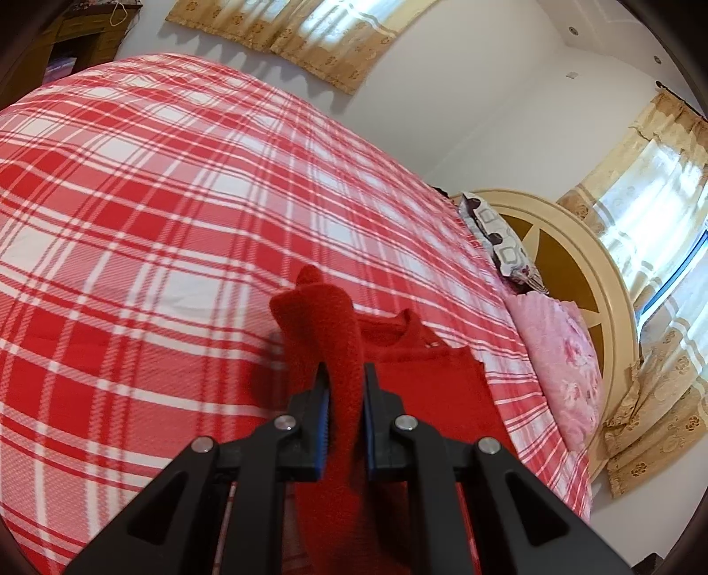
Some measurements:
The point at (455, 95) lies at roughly 147.0 cm from the camera.
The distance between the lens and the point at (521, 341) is 69.6 cm.
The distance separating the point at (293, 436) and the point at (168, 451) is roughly 11.0 cm.
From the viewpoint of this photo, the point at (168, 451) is 11.4 cm away.
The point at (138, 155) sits 20.7 cm from the camera.
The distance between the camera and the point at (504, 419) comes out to 37.2 cm.
